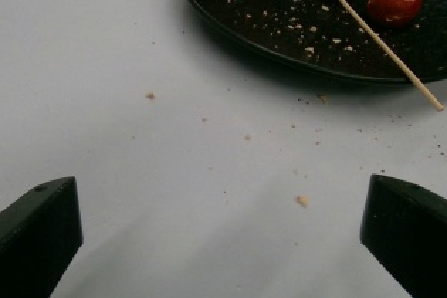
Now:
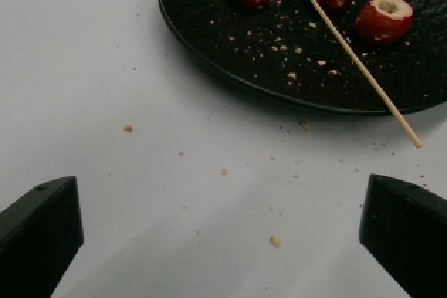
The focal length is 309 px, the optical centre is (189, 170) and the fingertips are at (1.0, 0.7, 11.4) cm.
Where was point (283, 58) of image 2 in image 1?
[299, 36]
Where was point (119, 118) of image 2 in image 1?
[140, 87]
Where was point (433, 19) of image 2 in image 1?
[440, 5]
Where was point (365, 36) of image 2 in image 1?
[376, 18]
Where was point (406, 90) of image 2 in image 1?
[420, 64]
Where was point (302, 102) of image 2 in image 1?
[324, 70]
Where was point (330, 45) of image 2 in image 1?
[343, 26]
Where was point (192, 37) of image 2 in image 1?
[212, 11]
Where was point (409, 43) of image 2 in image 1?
[419, 25]
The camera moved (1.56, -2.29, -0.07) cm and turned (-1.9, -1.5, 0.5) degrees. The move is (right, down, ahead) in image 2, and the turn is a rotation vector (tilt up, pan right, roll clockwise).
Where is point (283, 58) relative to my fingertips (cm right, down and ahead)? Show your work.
Match in image 1: (299, 36)
Lens distortion: small
Without the rotation = (299, 36) rotated by (1.9, 1.5, -0.5) degrees = (309, 21)
Shift in y = 21 - 58 = -37 px
Pixels from centre = 21 - 170 = -149 px
Depth = (focal length * move down - pixels from centre * move ahead) / shift = (309 * (-2.29) - (-149) * (-0.07)) / (-37) = (-707.61 - 10.43) / (-37) = -718.04 / (-37) = 19.4 cm
Right of the camera = (x - centre x) * depth / focal length = (283 - 189) * 19.4 / 309 = 5.9 cm
Down from the camera = (y - centre y) * depth / focal length = (58 - 170) * 19.4 / 309 = -7.0 cm
Offset = (right, down, depth) - fingertips = (5.9, -7.0, 19.4) - (1.0, 0.7, 11.4) = (4.9, -7.7, 8.0) cm
Between the fingers? no
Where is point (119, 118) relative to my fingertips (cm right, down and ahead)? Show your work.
Match in image 1: (140, 87)
Lens distortion: small
Without the rotation = (140, 87) rotated by (1.9, 1.5, -0.5) degrees = (147, 77)
Shift in y = 77 - 118 = -41 px
Pixels from centre = 77 - 170 = -93 px
Depth = (focal length * move down - pixels from centre * move ahead) / shift = (309 * (-2.29) - (-93) * (-0.07)) / (-41) = (-707.61 - 6.51) / (-41) = -714.12 / (-41) = 17.4 cm
Right of the camera = (x - centre x) * depth / focal length = (119 - 189) * 17.4 / 309 = -3.9 cm
Down from the camera = (y - centre y) * depth / focal length = (118 - 170) * 17.4 / 309 = -2.9 cm
Offset = (right, down, depth) - fingertips = (-3.9, -2.9, 17.4) - (1.0, 0.7, 11.4) = (-4.9, -3.6, 6.0) cm
Between the fingers? no
